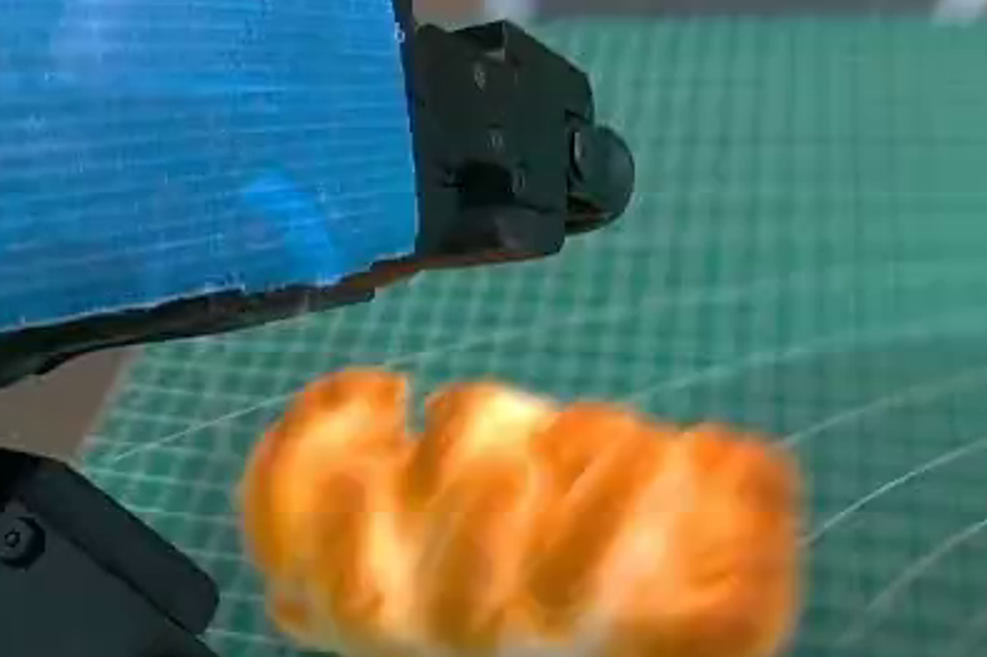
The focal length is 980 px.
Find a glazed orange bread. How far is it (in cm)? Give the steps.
Location: (583, 555)
Edges: (240, 493), (798, 595)
Size in pixels = √((798 − 240)² + (595 − 493)²) = 567 px
Physical size ≈ 11.1 cm
Depth = focal length × physical size / size in pixels = 980 × 11.1 / 567 = 19.2 cm
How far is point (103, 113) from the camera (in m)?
0.062
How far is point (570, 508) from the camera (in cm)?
18.1
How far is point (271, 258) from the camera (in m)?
0.072
